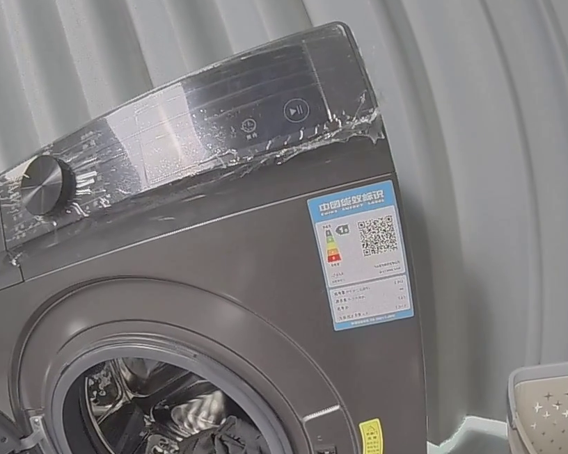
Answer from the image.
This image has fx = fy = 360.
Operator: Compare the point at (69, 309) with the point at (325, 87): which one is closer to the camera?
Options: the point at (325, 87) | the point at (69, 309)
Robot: the point at (325, 87)
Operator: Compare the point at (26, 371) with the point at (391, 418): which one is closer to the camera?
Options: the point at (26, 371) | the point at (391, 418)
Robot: the point at (391, 418)
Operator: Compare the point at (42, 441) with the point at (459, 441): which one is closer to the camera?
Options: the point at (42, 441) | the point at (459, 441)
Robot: the point at (42, 441)
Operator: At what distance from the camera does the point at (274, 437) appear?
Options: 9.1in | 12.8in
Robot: 12.8in
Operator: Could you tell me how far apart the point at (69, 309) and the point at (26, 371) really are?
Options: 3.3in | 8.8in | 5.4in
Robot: 5.4in
